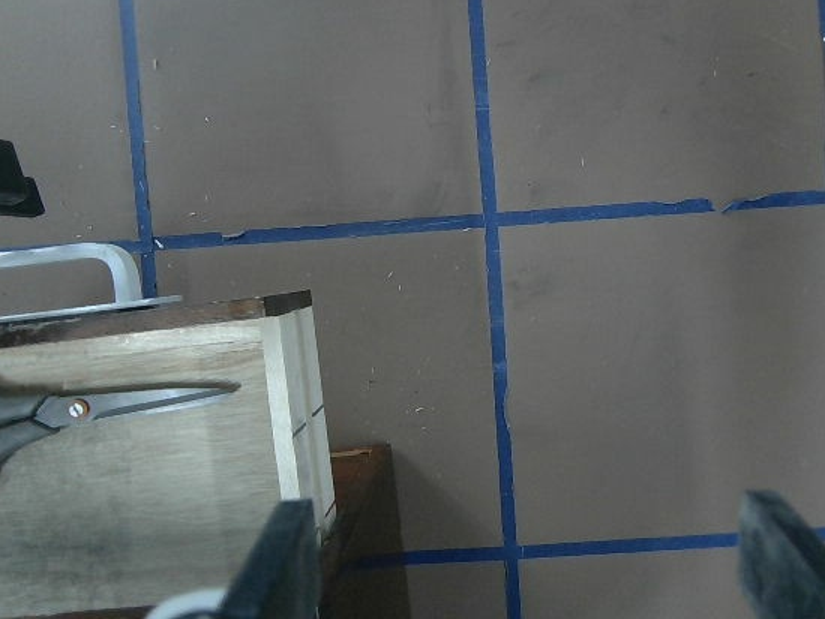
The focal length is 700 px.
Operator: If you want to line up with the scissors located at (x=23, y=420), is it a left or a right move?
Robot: Left
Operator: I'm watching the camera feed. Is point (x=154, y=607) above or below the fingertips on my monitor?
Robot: Below
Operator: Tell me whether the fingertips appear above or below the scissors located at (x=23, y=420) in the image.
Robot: Below
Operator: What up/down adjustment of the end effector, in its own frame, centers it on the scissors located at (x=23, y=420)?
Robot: 4.5 cm down
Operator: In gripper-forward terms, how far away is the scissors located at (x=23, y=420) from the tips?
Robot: 19.2 cm
